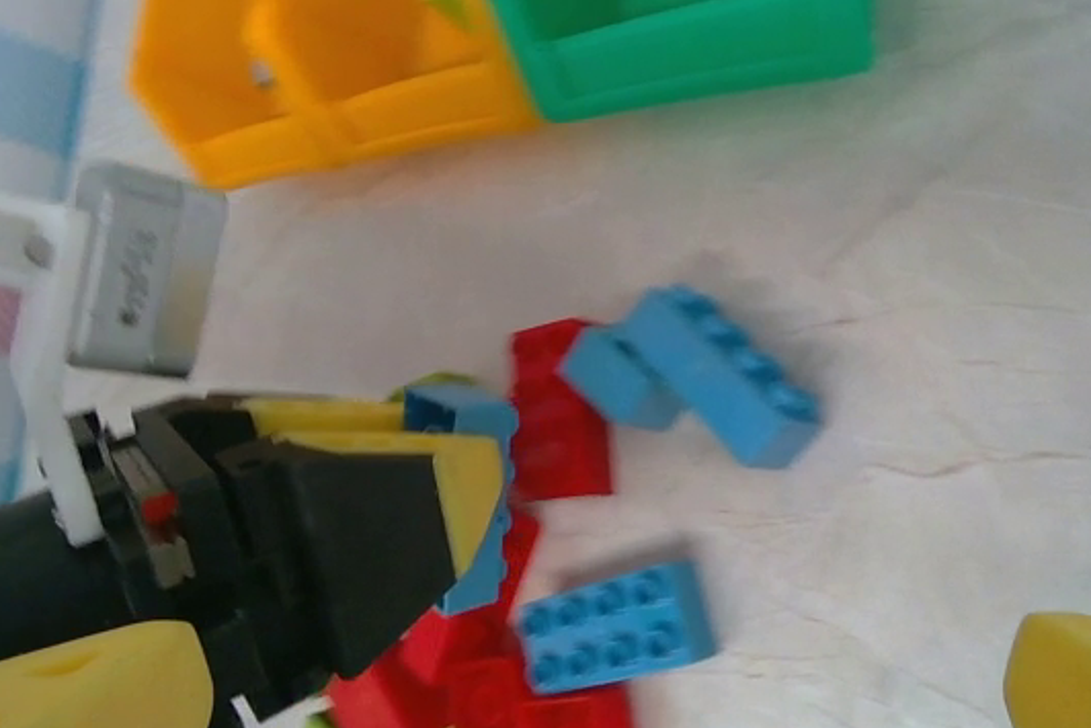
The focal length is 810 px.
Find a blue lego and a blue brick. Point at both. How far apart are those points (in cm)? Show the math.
Blue lego: at (638, 624), depth ≈ 25.7 cm
Blue brick: at (603, 368), depth ≈ 26.4 cm
Offset in the image plane ≈ 8.2 cm
Depth offset = 26.4 - 25.7 = 0.7 cm
Distance = √(offset in the image plane² + depth offset²) = √(8.2² + 0.7²) = 8.2 cm
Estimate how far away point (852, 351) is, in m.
0.249
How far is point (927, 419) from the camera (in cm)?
23.3
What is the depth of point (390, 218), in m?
0.390
